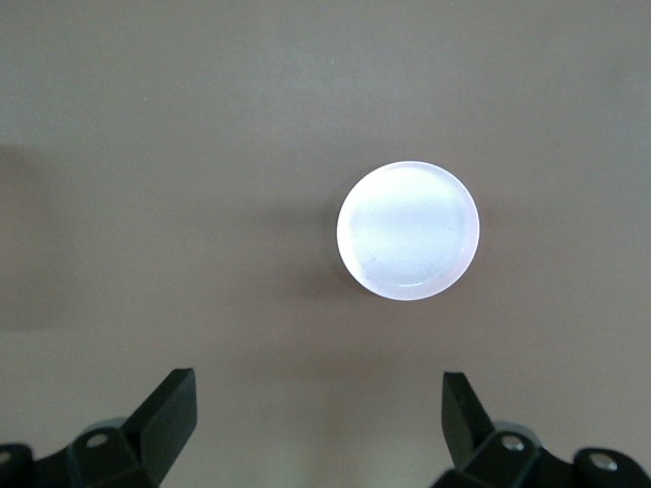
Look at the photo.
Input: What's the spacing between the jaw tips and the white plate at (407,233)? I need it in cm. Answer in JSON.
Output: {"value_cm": 41.1}
